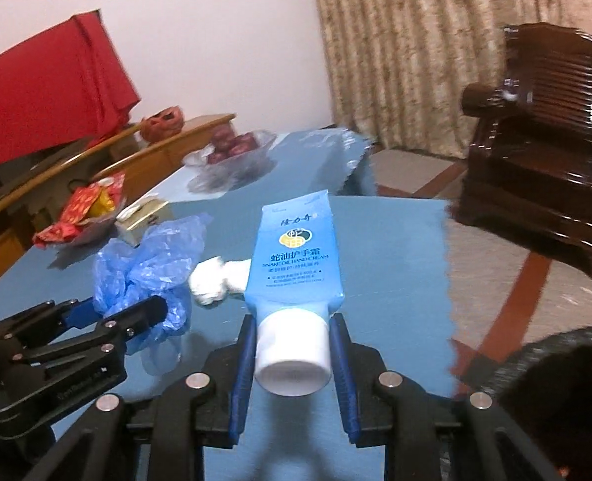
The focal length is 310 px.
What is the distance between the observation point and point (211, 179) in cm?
76.4

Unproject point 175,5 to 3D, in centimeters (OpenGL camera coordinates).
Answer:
(-74.2, 146.3, -136.5)

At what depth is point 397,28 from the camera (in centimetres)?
170.1

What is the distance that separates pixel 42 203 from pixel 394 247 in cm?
174.9

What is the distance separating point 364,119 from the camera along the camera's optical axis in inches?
92.72

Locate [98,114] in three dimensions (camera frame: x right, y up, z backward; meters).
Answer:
(-0.892, 0.576, -1.083)

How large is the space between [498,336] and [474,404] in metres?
0.94

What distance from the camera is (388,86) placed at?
2035 millimetres

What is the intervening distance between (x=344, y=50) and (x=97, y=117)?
195.5 centimetres

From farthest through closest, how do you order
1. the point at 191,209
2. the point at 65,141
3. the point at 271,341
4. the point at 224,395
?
the point at 65,141
the point at 191,209
the point at 271,341
the point at 224,395

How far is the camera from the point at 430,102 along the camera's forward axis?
1.87m

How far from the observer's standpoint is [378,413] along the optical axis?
0.07m

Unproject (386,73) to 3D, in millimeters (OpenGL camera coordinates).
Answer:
(685, 1258, -1975)

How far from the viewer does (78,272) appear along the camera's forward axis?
0.57m

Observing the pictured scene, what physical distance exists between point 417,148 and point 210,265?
2.16 metres

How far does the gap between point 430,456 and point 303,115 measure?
253.3cm

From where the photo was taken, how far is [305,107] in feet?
7.66

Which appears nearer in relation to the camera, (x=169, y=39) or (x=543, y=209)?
(x=543, y=209)

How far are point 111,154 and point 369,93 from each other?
75.60 inches

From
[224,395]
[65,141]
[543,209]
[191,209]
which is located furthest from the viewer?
[65,141]

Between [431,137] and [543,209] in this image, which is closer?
[543,209]

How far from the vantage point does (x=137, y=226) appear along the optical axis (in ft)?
1.94

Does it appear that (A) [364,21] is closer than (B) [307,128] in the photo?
Yes
